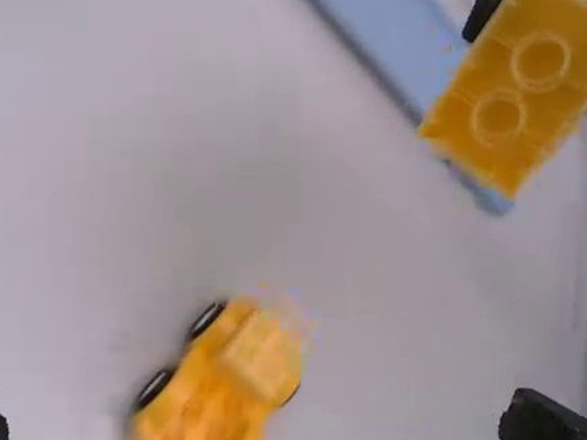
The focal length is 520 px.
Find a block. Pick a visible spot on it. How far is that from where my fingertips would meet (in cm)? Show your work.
Where the fingertips would meet: pixel (250, 417), depth ≈ 9.5 cm
Block: pixel (530, 68), depth ≈ 12.1 cm
Forward = object depth - fingertip depth = 12.1 - 9.5 = 2.6 cm
Right of the fingertips ≈ 6.5 cm
Down from the fingertips ≈ -7.2 cm
Distance = √(forward² + right² + down²) = √(2.6² + 6.5² + (-7.2)²) = 10.0 cm
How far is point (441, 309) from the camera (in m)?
0.42
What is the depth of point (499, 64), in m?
0.12
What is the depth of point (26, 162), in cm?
27.6
